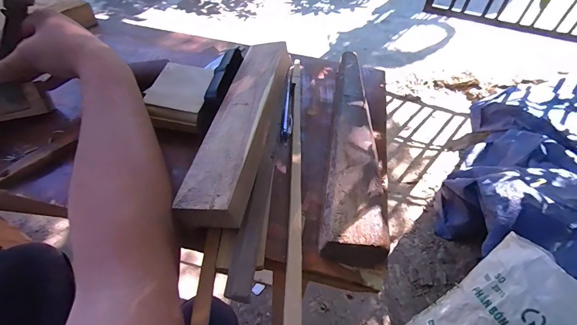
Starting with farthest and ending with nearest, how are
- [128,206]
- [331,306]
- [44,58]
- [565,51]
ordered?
[565,51] > [331,306] > [44,58] > [128,206]

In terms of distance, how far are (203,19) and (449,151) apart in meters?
2.22

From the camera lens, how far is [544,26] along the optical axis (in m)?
1.70

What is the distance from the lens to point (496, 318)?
634mm

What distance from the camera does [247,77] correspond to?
37.6cm

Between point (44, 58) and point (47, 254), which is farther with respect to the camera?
point (47, 254)

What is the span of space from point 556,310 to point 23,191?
92.3 centimetres

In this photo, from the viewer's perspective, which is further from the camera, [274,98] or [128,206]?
[274,98]

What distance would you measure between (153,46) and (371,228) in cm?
49.0

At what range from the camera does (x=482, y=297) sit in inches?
26.49

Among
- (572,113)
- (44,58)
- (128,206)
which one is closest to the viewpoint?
(128,206)

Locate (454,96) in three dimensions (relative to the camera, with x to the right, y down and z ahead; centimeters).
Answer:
(115.9, -46.2, 198.8)

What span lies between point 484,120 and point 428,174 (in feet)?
1.52

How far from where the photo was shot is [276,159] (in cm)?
35.0

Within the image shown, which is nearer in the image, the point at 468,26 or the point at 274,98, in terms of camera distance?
the point at 274,98

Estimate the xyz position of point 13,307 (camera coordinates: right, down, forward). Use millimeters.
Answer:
(-490, 258, 507)

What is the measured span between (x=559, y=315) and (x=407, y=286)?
0.57m

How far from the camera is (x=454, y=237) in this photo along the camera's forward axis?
47.36 inches

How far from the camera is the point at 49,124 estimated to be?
0.36 meters

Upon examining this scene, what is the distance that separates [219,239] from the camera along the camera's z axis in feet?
0.89

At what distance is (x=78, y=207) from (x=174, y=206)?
0.239 feet

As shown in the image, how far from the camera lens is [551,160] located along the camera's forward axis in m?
1.20

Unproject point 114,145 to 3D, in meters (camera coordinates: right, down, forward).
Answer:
(-0.154, -0.015, 0.252)
